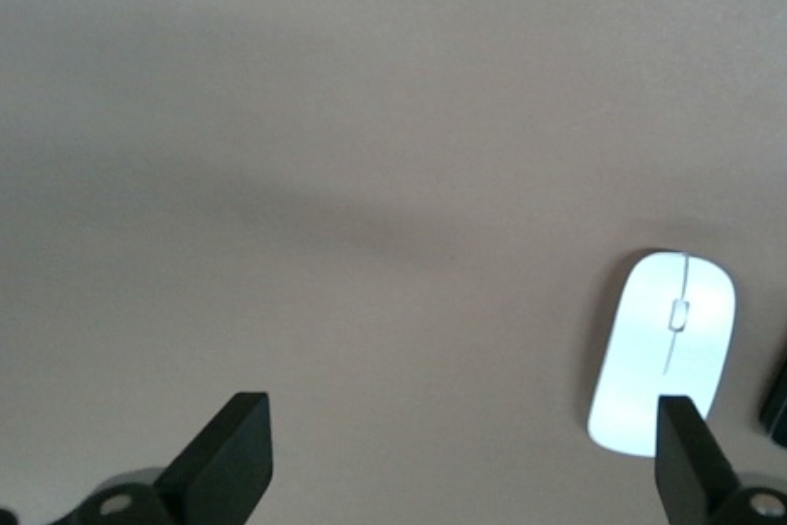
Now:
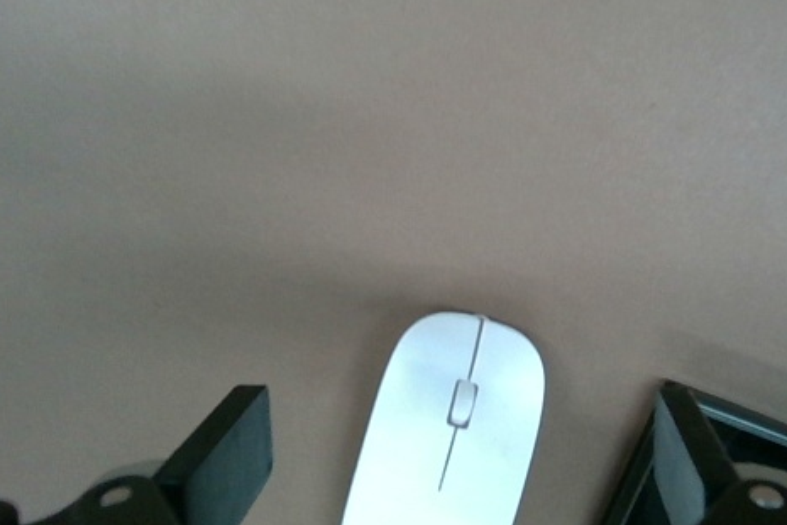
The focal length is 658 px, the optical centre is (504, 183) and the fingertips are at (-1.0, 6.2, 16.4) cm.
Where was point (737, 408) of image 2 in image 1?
out of view
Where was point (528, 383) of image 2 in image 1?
[723, 299]
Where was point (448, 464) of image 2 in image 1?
[670, 356]
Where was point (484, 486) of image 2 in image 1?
[696, 370]
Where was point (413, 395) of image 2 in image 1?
[643, 312]
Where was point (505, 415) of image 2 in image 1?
[708, 322]
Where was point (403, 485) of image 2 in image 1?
[639, 371]
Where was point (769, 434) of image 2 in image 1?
out of view
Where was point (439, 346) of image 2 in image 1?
[659, 278]
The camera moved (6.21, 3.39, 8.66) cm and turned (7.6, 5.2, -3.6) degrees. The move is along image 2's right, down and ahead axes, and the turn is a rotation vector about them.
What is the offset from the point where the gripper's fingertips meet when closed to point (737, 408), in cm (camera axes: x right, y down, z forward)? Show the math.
Same point in image 1: out of view, so can't triangulate
Depth: about 23.5 cm
Right of the camera = (x - centre x) * depth / focal length = (737 - 504) * 23.5 / 658 = 8.3 cm
Down from the camera = (y - centre y) * depth / focal length = (408 - 183) * 23.5 / 658 = 8.0 cm
From the fingertips = (right, down, depth) - fingertips = (8.3, 8.0, 23.5) - (-1.0, 6.2, 16.4) = (9.3, 1.8, 7.1) cm
Between the fingers? no
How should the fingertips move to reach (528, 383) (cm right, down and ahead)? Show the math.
Same point in image 1: (723, 299)
Lens distortion: small
Corrected for the turn = (723, 299) rotated by (-7.6, -5.2, 3.6) degrees = (654, 399)
Disparity in x = 654 - 528 = 126 px
Pixels from centre = 654 - 504 = 150 px
Depth = (focal length * move right - pixels from centre * move ahead) / disparity = (658 * 6.21 - 150 * 8.66) / 126 = (4086.18 - 1299) / 126 = 2787.18 / 126 = 22.1 cm
Right of the camera = (x - centre x) * depth / focal length = (528 - 504) * 22.1 / 658 = 0.8 cm
Down from the camera = (y - centre y) * depth / focal length = (383 - 183) * 22.1 / 658 = 6.7 cm
From the fingertips = (right, down, depth) - fingertips = (0.8, 6.7, 22.1) - (-1.0, 6.2, 16.4) = (1.8, 0.5, 5.7) cm
Between the fingers? no
